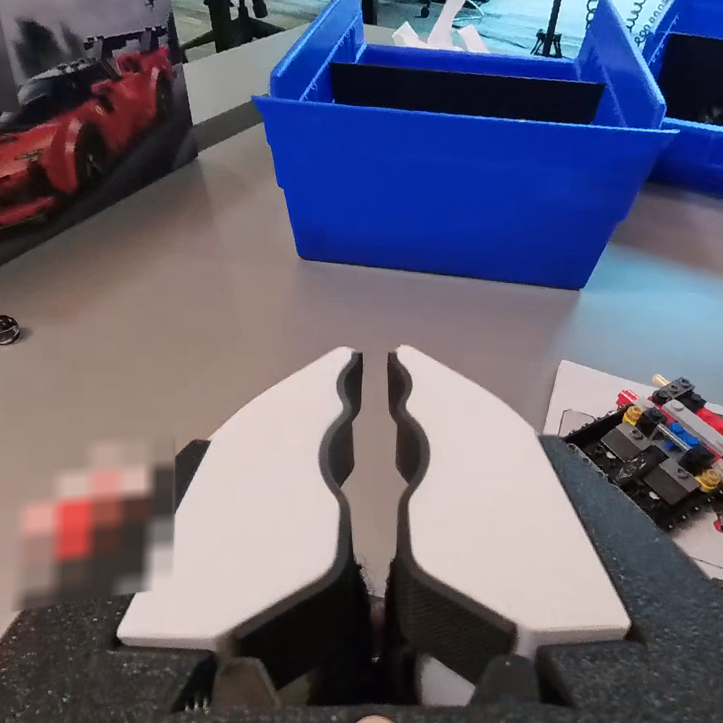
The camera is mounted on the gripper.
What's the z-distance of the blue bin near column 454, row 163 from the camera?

Its depth is about 280 mm.

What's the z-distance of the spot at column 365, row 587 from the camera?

Its depth is about 191 mm.

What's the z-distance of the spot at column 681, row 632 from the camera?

Its depth is about 60 mm.

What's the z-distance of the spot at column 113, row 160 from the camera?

Its depth is about 387 mm.

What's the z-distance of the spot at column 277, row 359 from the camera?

Its depth is about 283 mm.

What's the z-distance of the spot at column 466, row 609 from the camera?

Its depth is about 65 mm.

